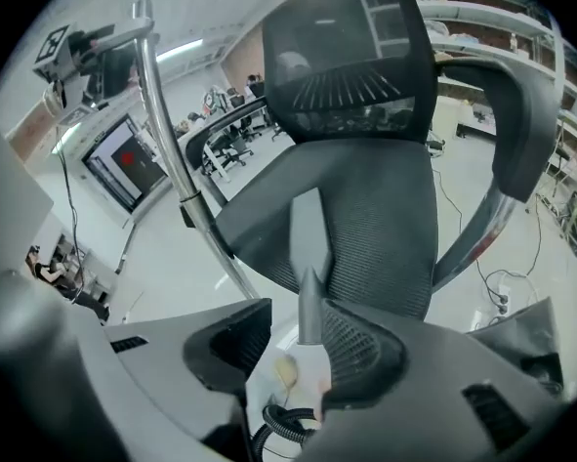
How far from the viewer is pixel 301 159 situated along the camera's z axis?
41.5 centimetres

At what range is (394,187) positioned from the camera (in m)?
0.231

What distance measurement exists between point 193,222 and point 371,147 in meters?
0.445

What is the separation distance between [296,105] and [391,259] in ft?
1.636

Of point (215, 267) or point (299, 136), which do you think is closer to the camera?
point (299, 136)

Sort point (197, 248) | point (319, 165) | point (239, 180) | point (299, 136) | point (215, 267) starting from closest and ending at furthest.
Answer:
point (319, 165), point (299, 136), point (215, 267), point (197, 248), point (239, 180)

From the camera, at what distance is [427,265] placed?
14.3 centimetres

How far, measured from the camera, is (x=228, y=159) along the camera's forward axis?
2.162m

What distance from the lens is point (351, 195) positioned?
0.257 meters

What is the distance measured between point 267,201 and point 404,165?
32.0 centimetres

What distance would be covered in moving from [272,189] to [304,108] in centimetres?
28.8

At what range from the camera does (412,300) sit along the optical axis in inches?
5.20

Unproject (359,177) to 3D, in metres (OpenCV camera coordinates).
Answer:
(0.148, -0.112, 0.279)

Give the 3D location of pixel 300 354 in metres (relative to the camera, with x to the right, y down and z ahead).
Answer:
(0.046, 0.537, 0.539)

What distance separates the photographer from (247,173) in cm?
189.7

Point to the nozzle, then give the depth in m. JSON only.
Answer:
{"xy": [309, 233], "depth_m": 0.224}

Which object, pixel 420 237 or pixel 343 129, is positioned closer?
pixel 420 237

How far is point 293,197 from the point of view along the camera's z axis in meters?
0.315
